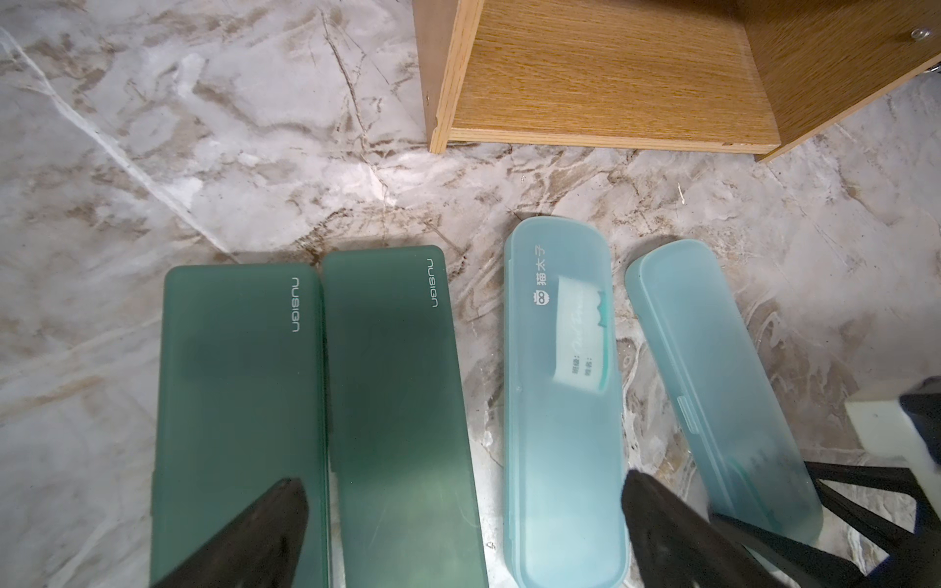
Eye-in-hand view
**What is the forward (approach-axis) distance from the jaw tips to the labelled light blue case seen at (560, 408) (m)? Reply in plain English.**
Around 0.090 meters to go.

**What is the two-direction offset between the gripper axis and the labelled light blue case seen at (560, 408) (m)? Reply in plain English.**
In the end effector's frame, pointing the fingers straight at the labelled light blue case seen at (560, 408) calls for a shift of 0.058 meters to the right and 0.055 meters down.

